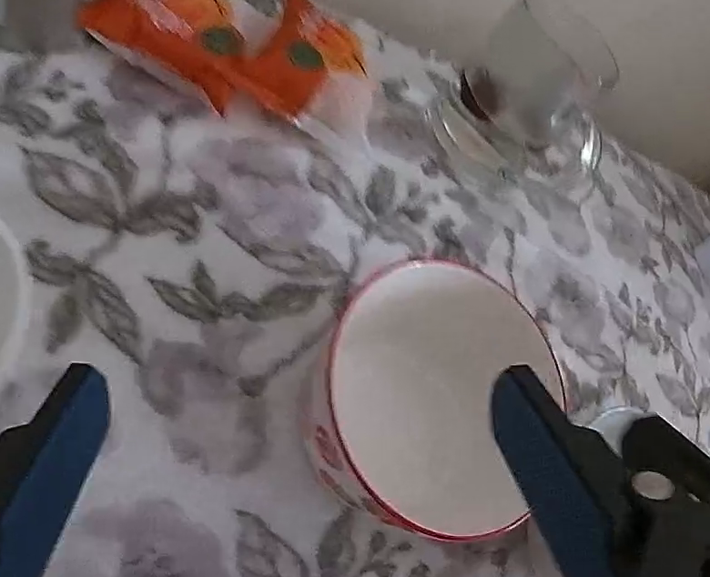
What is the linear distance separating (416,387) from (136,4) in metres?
0.239

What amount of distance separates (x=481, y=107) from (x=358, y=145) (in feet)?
0.280

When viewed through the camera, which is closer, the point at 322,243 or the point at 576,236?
the point at 322,243

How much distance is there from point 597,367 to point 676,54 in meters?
0.325

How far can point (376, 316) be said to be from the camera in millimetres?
239

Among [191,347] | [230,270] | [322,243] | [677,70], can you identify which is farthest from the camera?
[677,70]

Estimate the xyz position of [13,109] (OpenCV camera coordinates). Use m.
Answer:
(-0.169, -0.086, 0.230)

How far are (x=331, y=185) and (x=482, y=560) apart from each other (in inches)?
8.28

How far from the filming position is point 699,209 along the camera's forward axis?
0.528m

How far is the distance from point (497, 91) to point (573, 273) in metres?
0.135

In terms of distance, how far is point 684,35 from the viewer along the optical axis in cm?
41.9

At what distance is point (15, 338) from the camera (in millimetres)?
141

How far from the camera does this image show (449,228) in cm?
32.4

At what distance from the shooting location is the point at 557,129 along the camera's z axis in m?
0.308

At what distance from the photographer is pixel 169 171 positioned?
0.840ft

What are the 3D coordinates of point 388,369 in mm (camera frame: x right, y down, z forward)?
(16, 39, 263)

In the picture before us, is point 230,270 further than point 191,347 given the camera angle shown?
Yes

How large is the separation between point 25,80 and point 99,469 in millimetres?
199

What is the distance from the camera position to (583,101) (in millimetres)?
293

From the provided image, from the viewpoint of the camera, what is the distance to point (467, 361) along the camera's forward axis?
0.854 feet

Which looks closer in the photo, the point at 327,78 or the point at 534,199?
the point at 327,78

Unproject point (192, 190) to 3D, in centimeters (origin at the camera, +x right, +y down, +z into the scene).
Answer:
(-7.8, -4.7, 25.8)

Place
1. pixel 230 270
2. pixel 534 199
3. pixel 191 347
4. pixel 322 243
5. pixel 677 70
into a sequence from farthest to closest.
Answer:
pixel 677 70 → pixel 534 199 → pixel 322 243 → pixel 230 270 → pixel 191 347
